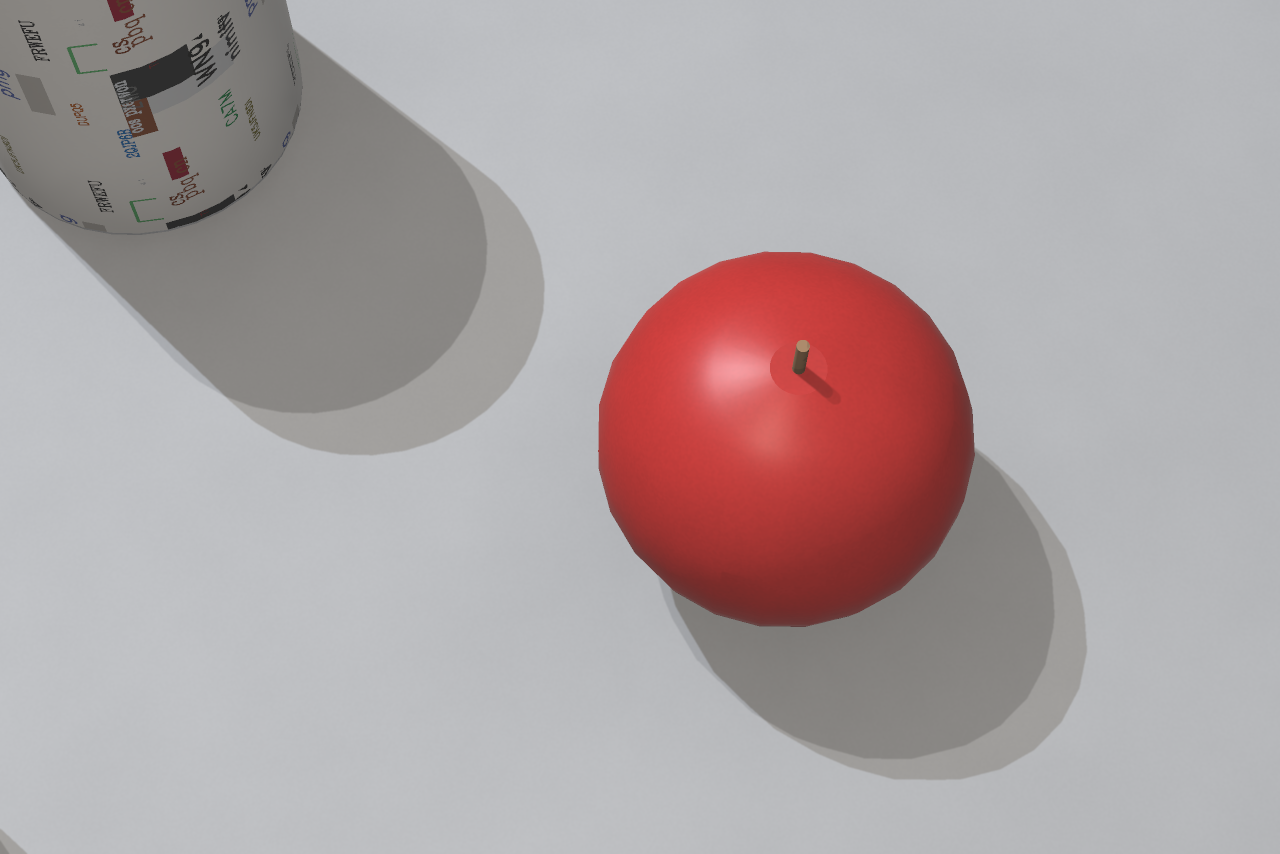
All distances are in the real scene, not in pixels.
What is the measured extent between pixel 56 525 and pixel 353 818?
3.65 inches

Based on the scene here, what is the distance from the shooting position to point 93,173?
0.483m

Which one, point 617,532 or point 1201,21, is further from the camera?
point 1201,21

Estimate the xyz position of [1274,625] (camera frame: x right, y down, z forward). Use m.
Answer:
(0.136, 0.043, 0.483)

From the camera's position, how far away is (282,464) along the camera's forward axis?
1.618 ft

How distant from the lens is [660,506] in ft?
1.424

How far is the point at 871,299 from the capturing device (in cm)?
43.9

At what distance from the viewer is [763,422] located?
424mm

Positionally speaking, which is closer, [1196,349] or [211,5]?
[211,5]

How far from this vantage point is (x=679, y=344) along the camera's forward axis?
1.427ft

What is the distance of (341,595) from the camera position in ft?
1.581

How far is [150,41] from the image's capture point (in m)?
0.444

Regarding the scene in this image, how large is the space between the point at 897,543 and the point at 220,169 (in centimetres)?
17.5

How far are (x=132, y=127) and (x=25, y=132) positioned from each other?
0.024 metres

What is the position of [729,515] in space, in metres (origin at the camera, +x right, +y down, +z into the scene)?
(0.017, 0.017, 0.427)

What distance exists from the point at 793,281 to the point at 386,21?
0.150 m

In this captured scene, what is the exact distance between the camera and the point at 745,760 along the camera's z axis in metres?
0.469

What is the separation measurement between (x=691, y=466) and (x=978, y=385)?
102 millimetres

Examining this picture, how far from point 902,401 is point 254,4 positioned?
0.159 meters

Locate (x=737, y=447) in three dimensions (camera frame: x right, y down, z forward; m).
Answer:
(0.018, 0.004, 0.424)

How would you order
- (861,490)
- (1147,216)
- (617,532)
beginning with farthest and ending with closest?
(1147,216) > (617,532) > (861,490)

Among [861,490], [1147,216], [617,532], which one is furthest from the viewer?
[1147,216]
